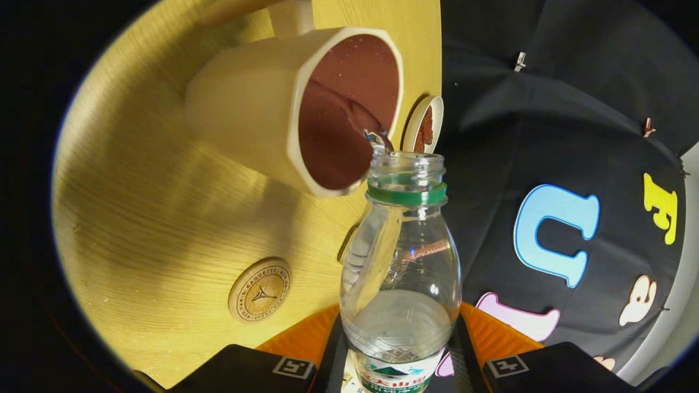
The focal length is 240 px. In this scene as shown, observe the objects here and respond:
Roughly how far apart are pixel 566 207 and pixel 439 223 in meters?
0.722

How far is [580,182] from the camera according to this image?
1.654 ft

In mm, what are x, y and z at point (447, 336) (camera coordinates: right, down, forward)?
(44, 80, 92)

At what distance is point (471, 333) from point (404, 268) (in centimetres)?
5.3

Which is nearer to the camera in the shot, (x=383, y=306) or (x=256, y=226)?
(x=383, y=306)

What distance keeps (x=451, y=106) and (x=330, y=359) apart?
3.009 ft

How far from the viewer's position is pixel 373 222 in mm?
99

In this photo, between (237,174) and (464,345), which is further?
(237,174)

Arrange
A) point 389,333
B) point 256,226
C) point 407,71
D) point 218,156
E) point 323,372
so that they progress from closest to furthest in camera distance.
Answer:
point 323,372, point 389,333, point 218,156, point 256,226, point 407,71

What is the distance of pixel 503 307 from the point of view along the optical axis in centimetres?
46.9

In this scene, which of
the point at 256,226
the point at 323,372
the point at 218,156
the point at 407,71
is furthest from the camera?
the point at 407,71

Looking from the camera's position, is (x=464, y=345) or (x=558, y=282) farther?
(x=558, y=282)

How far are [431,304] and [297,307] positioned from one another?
1.024 ft

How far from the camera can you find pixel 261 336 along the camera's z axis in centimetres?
27.0

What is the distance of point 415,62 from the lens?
1.171 feet

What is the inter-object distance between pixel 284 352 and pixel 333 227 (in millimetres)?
273

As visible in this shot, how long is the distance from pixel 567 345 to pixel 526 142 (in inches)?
31.99

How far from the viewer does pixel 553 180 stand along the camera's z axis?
21.41 inches

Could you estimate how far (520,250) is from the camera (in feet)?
1.676

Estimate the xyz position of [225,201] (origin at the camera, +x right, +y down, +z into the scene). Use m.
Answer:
(-0.105, 0.004, 0.183)

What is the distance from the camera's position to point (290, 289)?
306 millimetres

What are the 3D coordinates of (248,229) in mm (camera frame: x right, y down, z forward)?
(-98, 34, 215)

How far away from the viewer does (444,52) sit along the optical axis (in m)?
0.775
